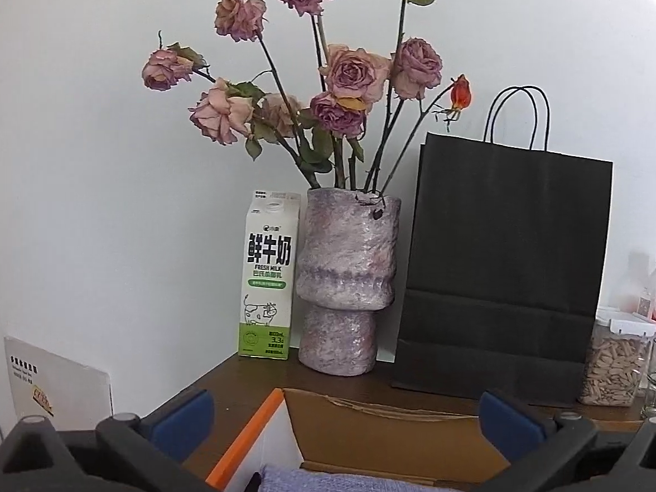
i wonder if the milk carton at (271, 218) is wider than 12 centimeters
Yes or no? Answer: No
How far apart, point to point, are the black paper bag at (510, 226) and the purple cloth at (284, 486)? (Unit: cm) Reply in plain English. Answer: Taking depth into account, the black paper bag at (510, 226) and the purple cloth at (284, 486) are 41.9 centimeters apart.
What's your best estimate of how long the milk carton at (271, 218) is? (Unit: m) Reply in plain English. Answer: The longest visible dimension of the milk carton at (271, 218) is 0.232 meters.
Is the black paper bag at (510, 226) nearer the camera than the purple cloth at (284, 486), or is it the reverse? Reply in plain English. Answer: Comparing how far the black paper bag at (510, 226) and the purple cloth at (284, 486) are from the camera, the nearer is the purple cloth.
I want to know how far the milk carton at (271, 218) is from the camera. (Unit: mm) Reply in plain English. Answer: The camera sees the milk carton at (271, 218) at a depth of 547 millimeters.
